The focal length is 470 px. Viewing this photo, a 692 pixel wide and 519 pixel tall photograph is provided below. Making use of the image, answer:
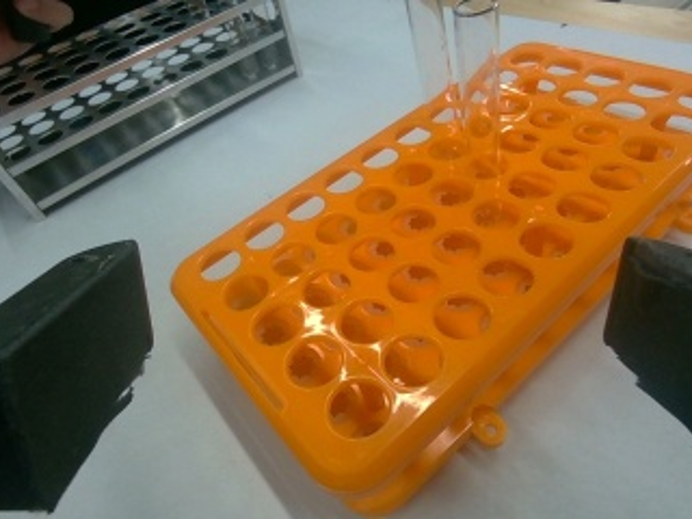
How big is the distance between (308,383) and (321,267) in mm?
47

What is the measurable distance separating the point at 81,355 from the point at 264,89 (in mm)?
376

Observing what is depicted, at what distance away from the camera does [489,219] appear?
0.19 meters

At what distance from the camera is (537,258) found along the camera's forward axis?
163mm

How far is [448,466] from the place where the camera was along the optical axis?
17.0 cm

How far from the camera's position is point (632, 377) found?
179mm

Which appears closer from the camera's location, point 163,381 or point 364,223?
point 364,223

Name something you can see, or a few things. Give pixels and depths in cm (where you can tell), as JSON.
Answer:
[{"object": "orange rack", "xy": [535, 249], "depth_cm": 17.6}, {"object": "metal rack", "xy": [132, 74]}]

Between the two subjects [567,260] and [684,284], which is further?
[567,260]

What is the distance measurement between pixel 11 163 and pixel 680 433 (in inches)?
15.34

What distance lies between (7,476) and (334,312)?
0.11 metres

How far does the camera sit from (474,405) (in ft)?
0.53

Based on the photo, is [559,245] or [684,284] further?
[559,245]

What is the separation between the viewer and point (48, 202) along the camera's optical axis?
13.03 inches

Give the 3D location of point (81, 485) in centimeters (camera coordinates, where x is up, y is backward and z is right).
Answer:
(-9.3, -19.2, -10.9)

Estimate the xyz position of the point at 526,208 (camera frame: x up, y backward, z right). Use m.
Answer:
(0.020, -0.181, 0.070)

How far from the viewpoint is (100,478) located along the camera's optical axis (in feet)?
0.63

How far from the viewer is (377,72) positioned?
39.0 cm
